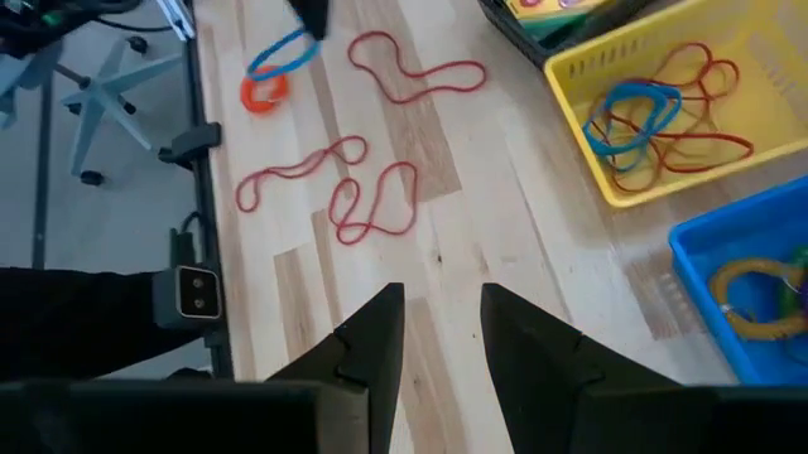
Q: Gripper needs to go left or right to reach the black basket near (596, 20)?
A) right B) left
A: A) right
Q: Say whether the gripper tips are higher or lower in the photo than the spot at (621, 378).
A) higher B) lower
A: A) higher
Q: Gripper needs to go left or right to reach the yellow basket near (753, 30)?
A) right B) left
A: A) right
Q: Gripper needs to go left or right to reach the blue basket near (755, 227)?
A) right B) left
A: A) right
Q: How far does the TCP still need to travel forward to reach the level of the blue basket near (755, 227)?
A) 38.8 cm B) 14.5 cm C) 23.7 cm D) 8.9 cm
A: B) 14.5 cm
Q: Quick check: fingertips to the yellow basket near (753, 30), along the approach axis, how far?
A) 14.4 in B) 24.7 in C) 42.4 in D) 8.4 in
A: D) 8.4 in
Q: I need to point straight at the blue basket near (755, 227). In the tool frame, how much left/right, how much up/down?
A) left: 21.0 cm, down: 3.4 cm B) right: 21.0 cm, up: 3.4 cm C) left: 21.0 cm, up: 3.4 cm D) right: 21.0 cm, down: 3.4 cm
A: D) right: 21.0 cm, down: 3.4 cm
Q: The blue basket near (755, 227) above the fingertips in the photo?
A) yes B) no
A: A) yes
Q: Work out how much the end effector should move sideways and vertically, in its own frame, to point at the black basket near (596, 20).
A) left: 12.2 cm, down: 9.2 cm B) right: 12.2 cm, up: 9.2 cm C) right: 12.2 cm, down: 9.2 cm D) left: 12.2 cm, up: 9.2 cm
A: B) right: 12.2 cm, up: 9.2 cm
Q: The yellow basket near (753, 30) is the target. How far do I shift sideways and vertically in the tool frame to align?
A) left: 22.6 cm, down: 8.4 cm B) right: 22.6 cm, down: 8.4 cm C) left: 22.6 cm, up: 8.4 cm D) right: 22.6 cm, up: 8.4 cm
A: D) right: 22.6 cm, up: 8.4 cm
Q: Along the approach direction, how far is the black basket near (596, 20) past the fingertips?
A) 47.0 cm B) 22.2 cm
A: B) 22.2 cm
